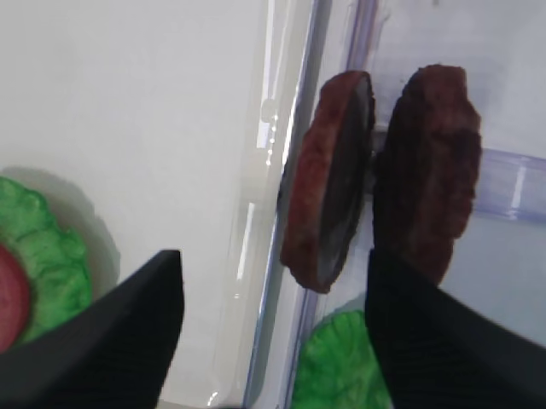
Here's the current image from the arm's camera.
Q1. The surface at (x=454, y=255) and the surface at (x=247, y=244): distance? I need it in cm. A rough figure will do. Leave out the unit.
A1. 11

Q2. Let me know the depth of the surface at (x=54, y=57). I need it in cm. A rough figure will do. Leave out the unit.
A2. 22

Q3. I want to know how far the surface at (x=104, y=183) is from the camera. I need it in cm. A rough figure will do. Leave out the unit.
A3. 23

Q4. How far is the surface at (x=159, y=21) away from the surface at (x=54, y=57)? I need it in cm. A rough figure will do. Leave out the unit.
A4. 6

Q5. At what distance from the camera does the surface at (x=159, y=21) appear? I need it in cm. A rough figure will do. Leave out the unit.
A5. 22

